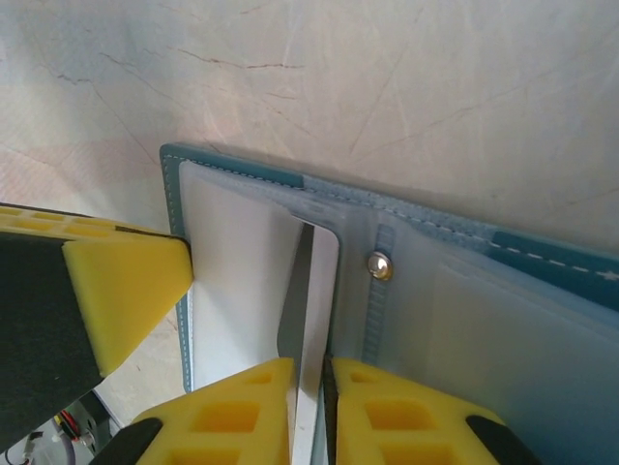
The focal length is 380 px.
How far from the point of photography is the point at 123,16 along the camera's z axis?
0.380 ft

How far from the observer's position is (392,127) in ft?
0.240

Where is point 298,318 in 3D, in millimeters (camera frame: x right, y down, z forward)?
(-2, 21, 95)

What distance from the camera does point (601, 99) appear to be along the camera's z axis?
0.053m

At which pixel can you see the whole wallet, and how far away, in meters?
[242, 170], 0.101 meters

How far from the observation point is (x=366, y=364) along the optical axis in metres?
0.084

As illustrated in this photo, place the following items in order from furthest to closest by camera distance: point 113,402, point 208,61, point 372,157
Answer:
point 113,402 → point 208,61 → point 372,157

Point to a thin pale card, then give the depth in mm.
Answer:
(319, 281), 88 mm

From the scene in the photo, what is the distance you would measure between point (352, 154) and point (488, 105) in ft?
0.091

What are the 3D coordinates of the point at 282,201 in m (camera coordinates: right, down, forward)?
(-0.005, -0.008, 0.090)

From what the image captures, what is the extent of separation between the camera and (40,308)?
0.274ft

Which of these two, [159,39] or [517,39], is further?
[159,39]

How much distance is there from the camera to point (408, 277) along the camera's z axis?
0.077 m

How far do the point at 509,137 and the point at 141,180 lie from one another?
0.401 feet

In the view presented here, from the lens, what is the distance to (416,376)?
0.268ft

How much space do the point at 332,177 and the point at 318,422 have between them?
2.58 inches

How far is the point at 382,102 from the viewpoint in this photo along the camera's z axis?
0.073 metres

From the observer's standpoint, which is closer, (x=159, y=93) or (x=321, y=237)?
(x=321, y=237)

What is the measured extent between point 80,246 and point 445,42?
0.280 feet
